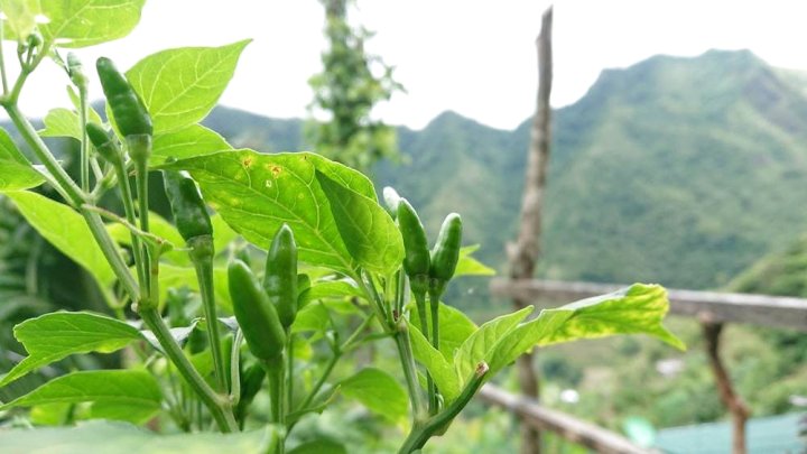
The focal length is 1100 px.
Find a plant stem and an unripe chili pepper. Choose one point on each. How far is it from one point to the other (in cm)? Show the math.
Plant stem: at (141, 186), depth ≈ 24.3 cm
Unripe chili pepper: at (256, 314), depth ≈ 22.8 cm
Gap in the image plane ≈ 3.8 cm
Depth gap = 24.3 − 22.8 = 1.5 cm
Straight-line distance = √(gap in the image plane² + depth gap²) = √(3.8² + 1.5²) = 4.1 cm
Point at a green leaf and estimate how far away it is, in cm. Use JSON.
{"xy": [275, 200], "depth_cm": 25.8}
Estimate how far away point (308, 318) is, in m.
0.33
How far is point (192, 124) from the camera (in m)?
0.28
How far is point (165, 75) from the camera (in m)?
0.27
